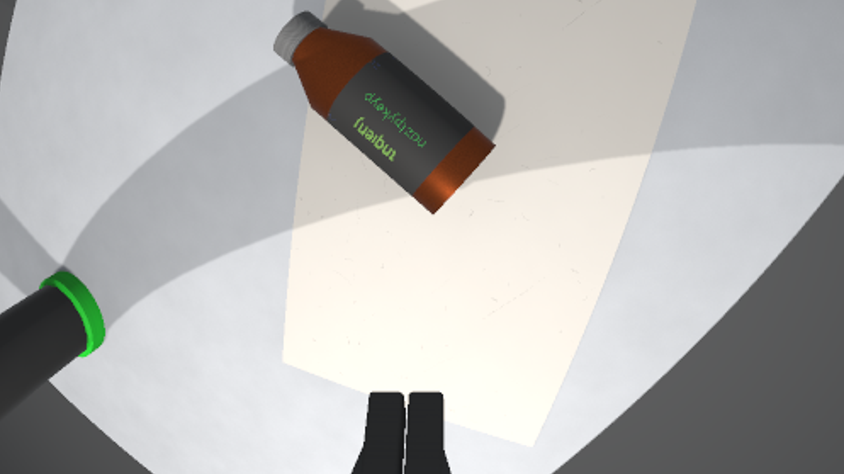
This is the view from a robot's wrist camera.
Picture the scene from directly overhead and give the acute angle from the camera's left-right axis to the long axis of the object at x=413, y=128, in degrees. around 39°
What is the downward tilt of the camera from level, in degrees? around 64°
